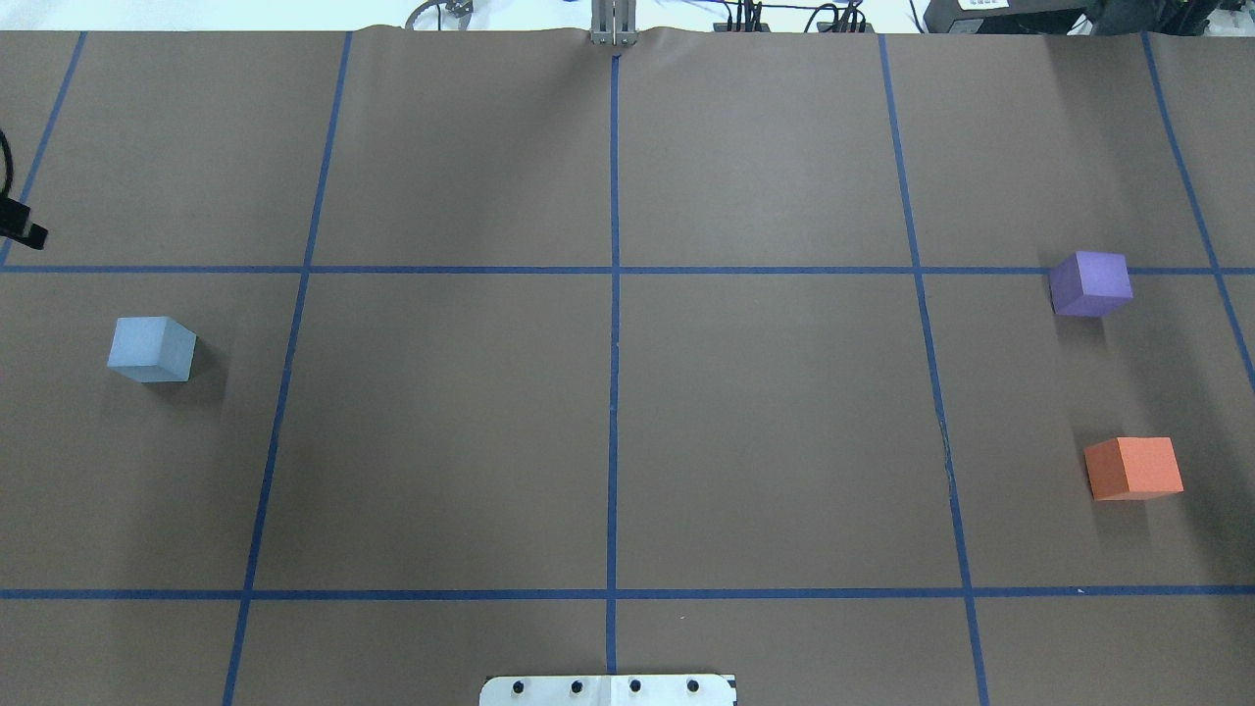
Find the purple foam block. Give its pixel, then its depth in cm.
(1082, 283), 83.6 cm
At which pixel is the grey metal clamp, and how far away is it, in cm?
(461, 10), 117.5 cm
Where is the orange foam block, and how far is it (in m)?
(1130, 468), 0.755 m
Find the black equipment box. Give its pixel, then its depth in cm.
(941, 17), 114.2 cm
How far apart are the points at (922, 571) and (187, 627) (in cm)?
80.4
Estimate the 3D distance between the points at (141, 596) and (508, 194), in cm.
63.5
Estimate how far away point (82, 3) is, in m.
1.19
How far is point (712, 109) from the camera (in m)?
1.00
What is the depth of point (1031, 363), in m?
0.86
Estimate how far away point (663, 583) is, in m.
0.76
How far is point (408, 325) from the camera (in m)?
0.87
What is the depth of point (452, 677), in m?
0.73
